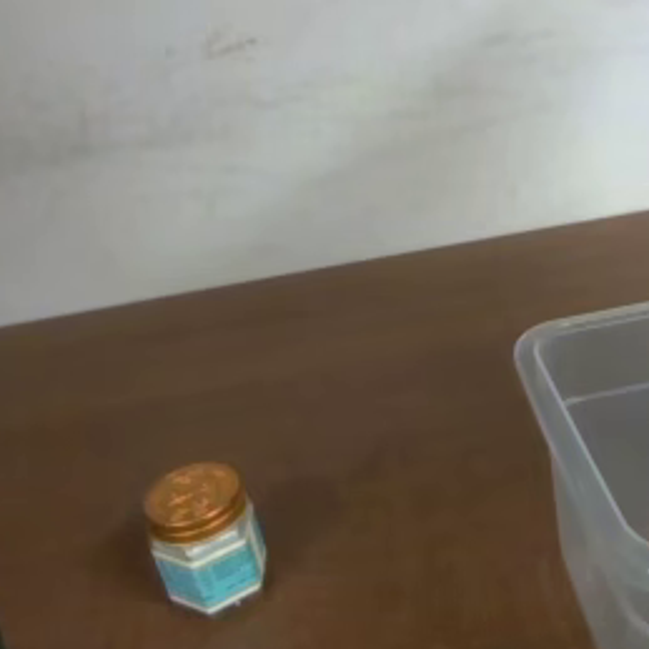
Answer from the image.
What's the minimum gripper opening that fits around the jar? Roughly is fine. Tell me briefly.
4 cm wide.
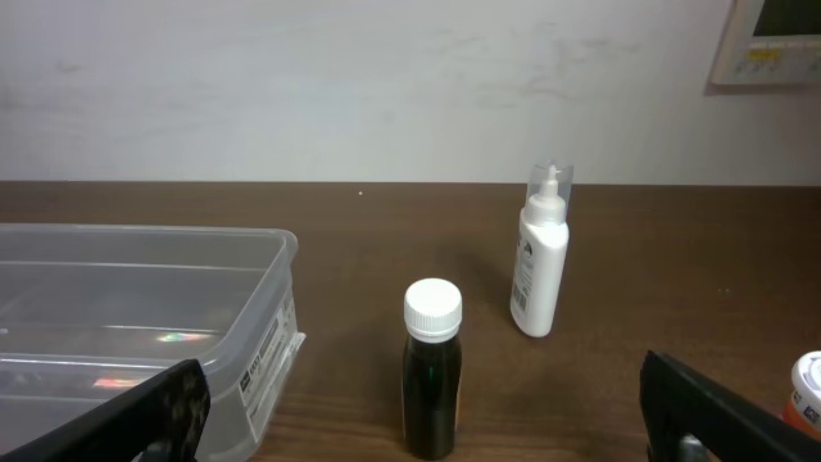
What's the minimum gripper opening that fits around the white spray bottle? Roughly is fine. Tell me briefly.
3 cm wide.
